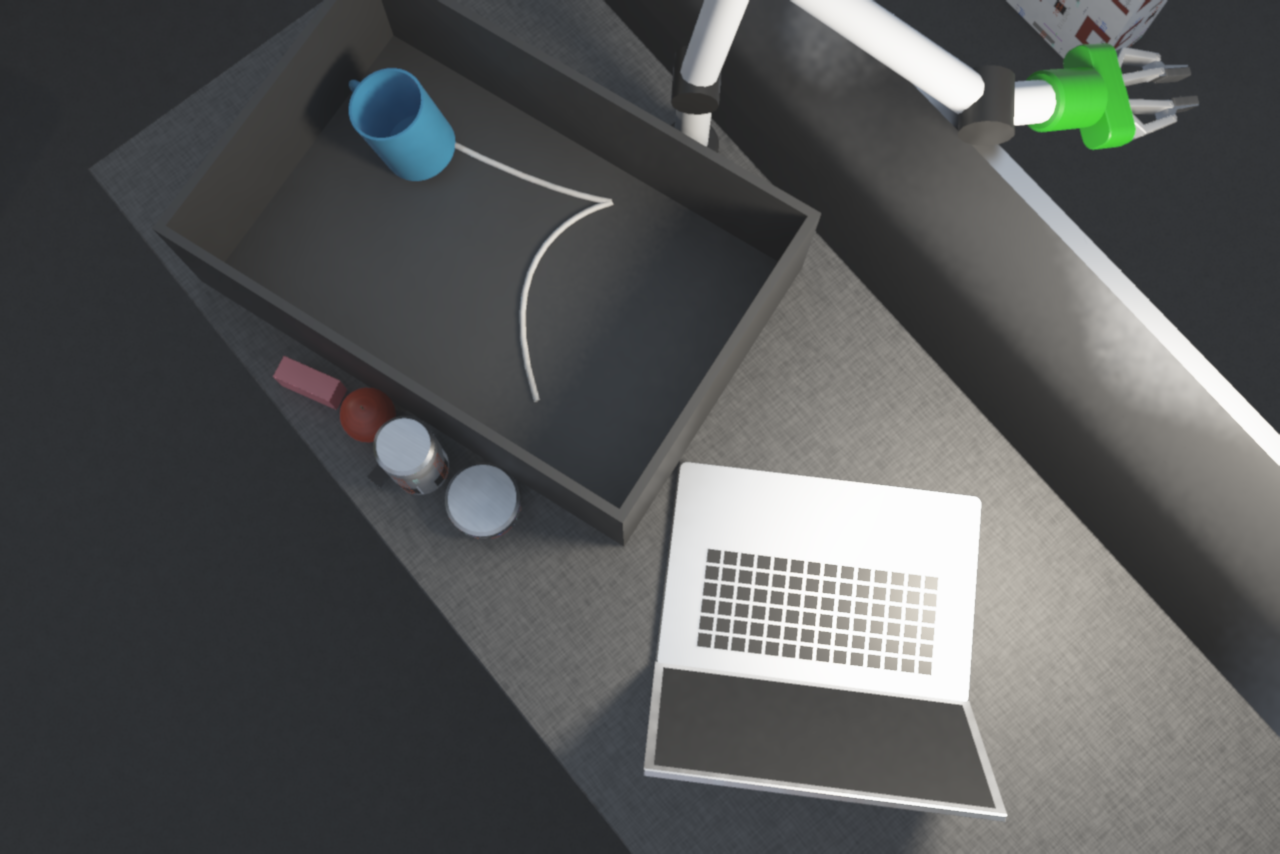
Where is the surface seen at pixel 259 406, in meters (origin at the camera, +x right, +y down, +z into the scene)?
(-0.681, -0.037, 2.409)

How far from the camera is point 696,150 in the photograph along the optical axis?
4.824ft

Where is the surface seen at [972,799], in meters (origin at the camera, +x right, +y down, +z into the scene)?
(0.323, 0.361, 1.306)

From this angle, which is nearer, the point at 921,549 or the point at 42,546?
the point at 921,549

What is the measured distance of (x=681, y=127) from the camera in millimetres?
1546

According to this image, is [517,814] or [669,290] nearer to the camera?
[669,290]

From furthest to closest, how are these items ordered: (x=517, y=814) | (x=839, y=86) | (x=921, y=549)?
(x=517, y=814), (x=921, y=549), (x=839, y=86)

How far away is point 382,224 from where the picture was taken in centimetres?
162.8

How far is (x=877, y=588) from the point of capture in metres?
1.518

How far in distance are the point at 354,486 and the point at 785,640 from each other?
52.4cm

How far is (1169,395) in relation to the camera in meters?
1.296

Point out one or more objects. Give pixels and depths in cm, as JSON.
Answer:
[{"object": "block", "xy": [310, 382], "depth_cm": 154.3}]

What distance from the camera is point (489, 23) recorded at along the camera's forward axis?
4.938ft

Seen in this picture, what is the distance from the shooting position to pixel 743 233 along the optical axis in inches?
63.05

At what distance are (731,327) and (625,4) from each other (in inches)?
19.86

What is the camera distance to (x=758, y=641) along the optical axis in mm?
1504

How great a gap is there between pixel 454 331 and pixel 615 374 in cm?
19.8

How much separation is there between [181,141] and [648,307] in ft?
2.011
